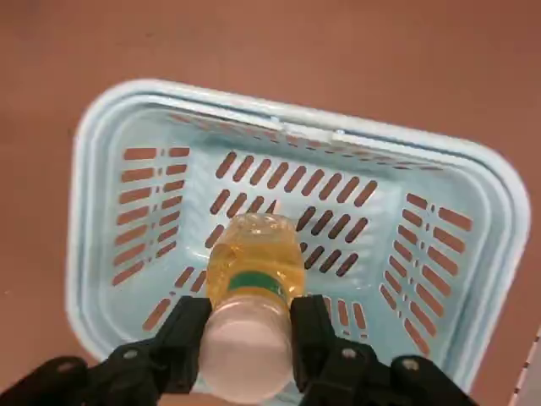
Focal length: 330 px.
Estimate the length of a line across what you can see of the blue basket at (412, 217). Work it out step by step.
Physical span ≈ 32.6 cm
Opposite edges: (70, 214), (521, 253)
Span in the image = √((521 − 70)² + (253 − 214)²) = 453 px
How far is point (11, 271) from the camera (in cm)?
46.3
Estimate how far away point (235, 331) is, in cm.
11.4
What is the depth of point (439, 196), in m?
0.306
